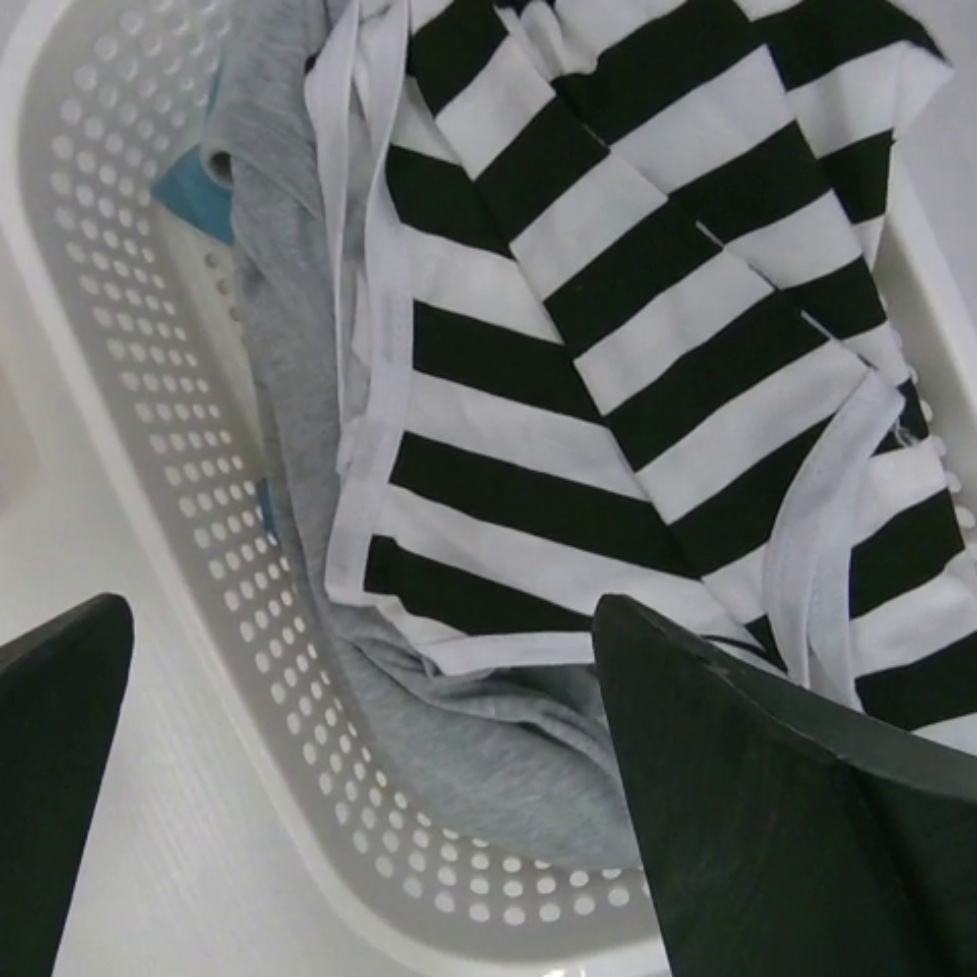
**I need the approach-axis distance from the fingertips to the basket located at (117, 70). (Unit: m) Return JSON.**
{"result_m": 0.201}

**Is the basket located at (117, 70) right of the gripper or left of it? Return JSON.**
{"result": "left"}

